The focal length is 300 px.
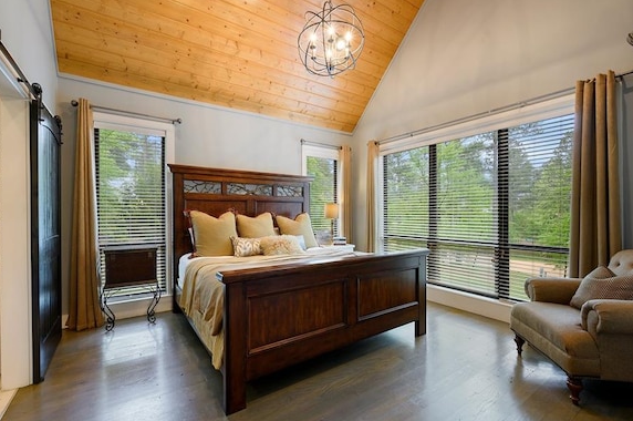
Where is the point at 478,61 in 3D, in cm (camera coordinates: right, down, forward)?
(203, -186, 378)

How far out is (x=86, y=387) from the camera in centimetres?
215

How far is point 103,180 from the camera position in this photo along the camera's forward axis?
3508 mm

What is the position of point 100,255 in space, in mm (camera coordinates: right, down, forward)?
(-2499, 519, 3408)

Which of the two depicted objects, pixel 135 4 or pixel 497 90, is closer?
pixel 135 4

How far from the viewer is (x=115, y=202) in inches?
140

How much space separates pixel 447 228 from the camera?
4.19 meters

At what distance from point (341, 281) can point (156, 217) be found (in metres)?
2.66

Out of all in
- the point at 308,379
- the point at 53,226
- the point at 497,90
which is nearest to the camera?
the point at 308,379

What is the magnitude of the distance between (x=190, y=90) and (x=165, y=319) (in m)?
2.93

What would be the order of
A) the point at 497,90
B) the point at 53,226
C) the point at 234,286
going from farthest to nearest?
the point at 497,90 → the point at 53,226 → the point at 234,286

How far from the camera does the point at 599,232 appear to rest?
2.69 metres

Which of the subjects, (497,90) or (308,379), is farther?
(497,90)

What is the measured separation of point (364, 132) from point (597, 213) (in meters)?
3.51

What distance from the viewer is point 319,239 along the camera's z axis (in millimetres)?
4723

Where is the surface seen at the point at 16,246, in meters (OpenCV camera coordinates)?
(-2.15, 0.26, 2.11)

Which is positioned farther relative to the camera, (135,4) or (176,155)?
(176,155)

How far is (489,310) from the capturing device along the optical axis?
3.62 meters

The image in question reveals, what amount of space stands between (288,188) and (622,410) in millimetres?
4038

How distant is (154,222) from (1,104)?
1926 mm

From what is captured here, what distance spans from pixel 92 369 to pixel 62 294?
1311 millimetres

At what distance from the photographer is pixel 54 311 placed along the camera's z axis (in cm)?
276

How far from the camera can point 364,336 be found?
103 inches
